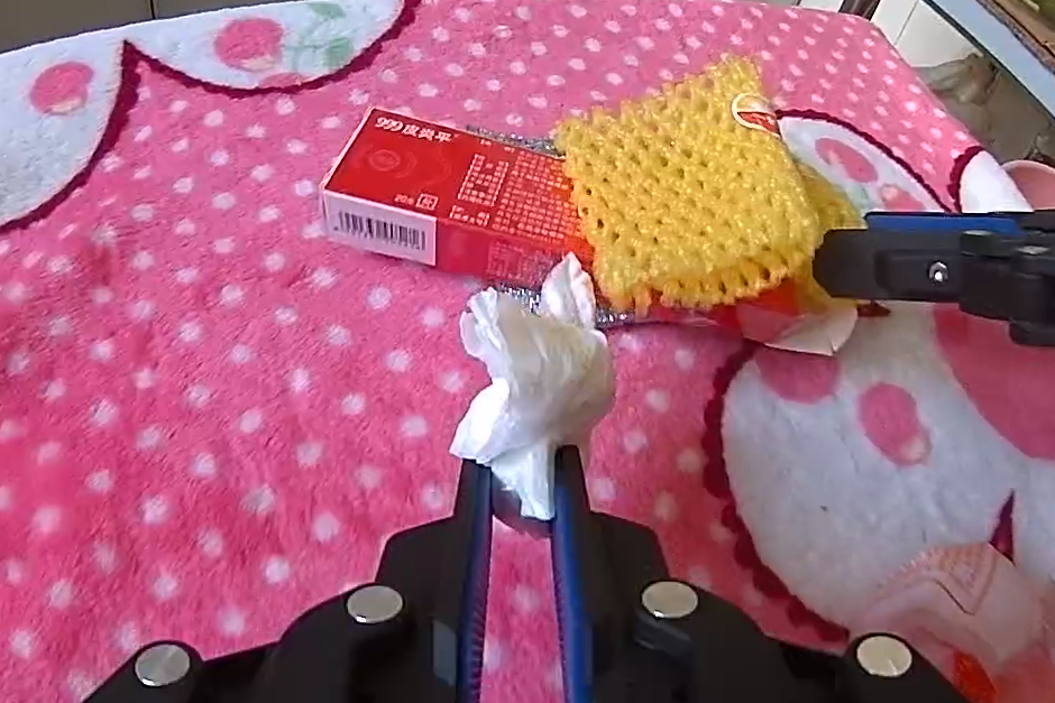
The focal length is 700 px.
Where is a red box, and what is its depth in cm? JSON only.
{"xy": [450, 202], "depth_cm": 18.7}
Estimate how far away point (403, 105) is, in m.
0.255
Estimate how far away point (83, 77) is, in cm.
22.7
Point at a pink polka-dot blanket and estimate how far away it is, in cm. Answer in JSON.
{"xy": [136, 435], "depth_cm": 15.9}
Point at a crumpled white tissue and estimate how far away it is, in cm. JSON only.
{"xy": [534, 373], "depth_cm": 11.6}
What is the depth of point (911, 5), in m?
0.958
